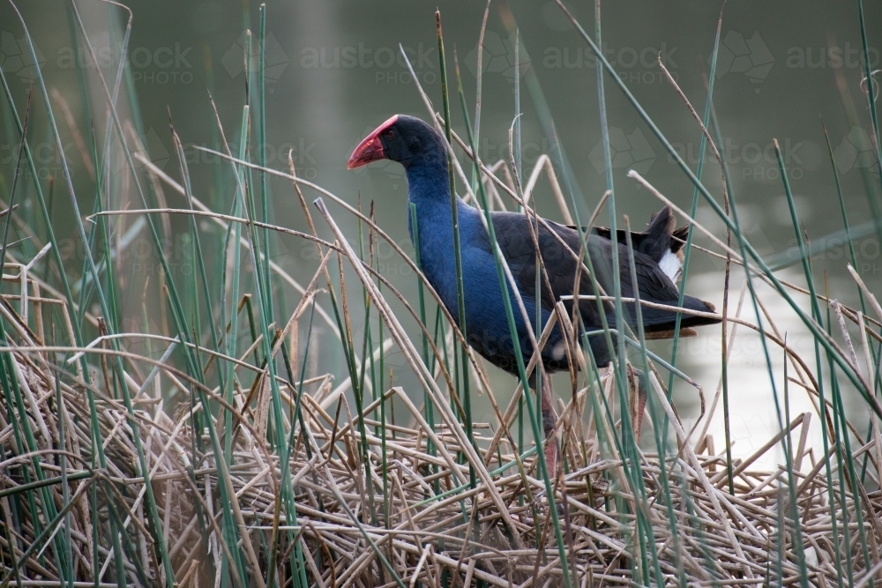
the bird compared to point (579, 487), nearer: Point (579, 487)
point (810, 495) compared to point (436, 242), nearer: Point (810, 495)
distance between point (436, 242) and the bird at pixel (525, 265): 0.09 metres
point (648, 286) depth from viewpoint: 1.36 metres
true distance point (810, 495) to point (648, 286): 0.32 metres
